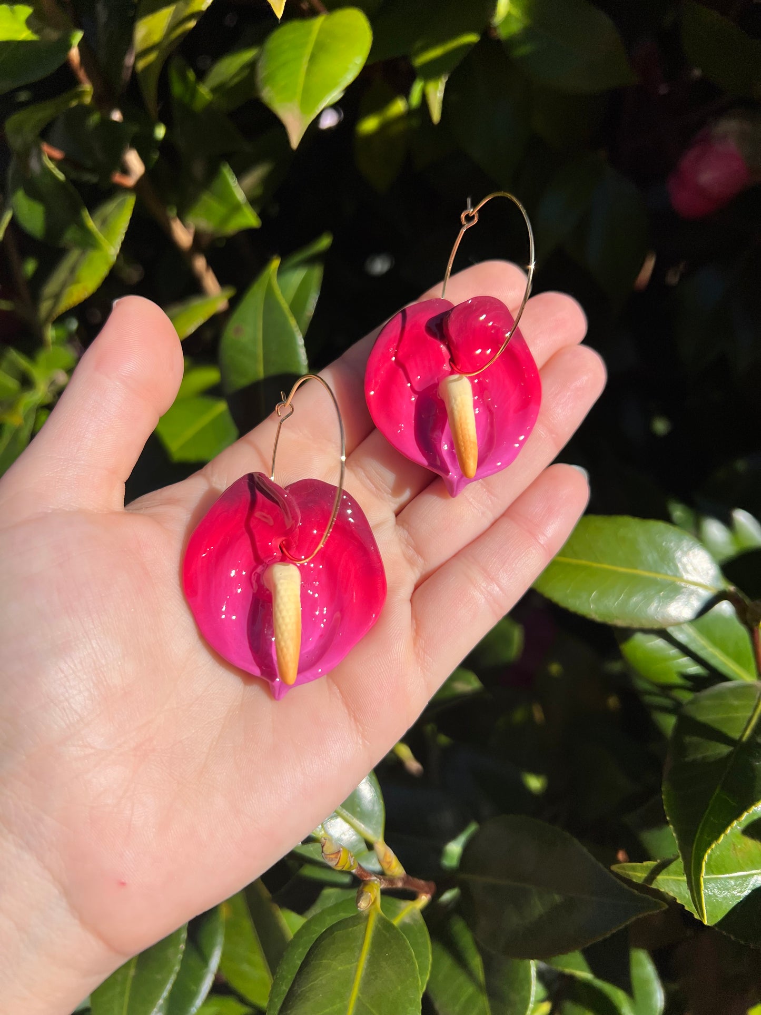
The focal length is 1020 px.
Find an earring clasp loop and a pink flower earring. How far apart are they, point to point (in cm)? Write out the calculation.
Earring clasp loop: pixel (286, 414), depth ≈ 23.7 cm
Pink flower earring: pixel (283, 571), depth ≈ 20.8 cm
Offset across the image ≈ 3.5 cm
Depth offset = 23.7 - 20.8 = 2.9 cm
Straight-line distance = √(offset across the image² + depth offset²) = √(3.5² + 2.9²) = 4.5 cm
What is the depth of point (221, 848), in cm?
20.5
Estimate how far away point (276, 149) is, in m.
0.235
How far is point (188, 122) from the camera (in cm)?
21.4
